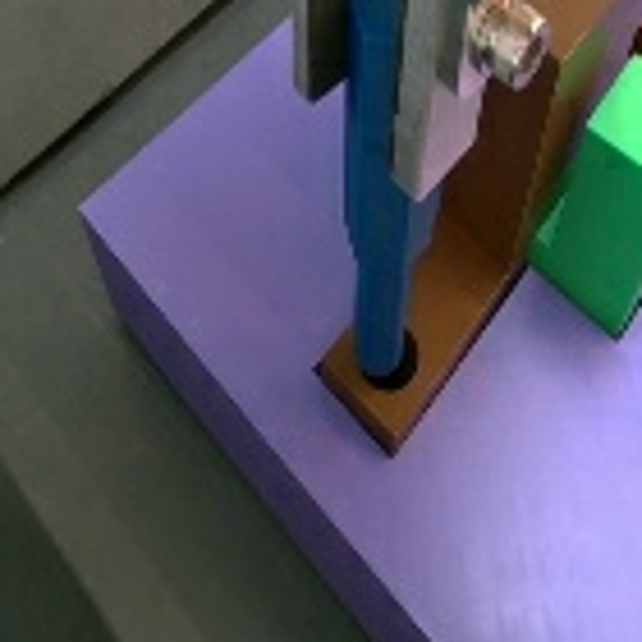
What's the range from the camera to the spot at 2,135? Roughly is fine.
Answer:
0.33 meters
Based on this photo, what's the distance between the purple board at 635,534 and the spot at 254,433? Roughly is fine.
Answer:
0.12 meters
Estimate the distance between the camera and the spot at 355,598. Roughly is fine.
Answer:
0.24 meters
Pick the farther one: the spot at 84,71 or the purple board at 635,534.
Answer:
the spot at 84,71
